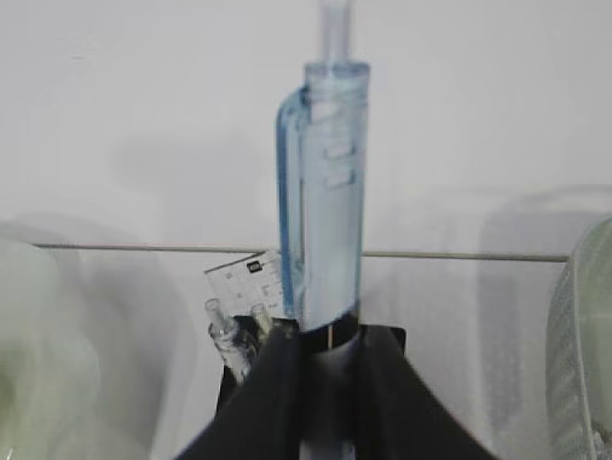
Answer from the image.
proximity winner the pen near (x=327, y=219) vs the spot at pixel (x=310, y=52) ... the pen near (x=327, y=219)
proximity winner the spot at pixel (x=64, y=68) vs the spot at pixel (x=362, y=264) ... the spot at pixel (x=362, y=264)
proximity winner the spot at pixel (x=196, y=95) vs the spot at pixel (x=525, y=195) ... the spot at pixel (x=525, y=195)
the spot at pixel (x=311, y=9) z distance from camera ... 47.6 centimetres
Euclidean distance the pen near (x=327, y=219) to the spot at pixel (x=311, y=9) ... 41.4 centimetres
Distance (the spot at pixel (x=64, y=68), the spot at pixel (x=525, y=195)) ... 35.7 centimetres
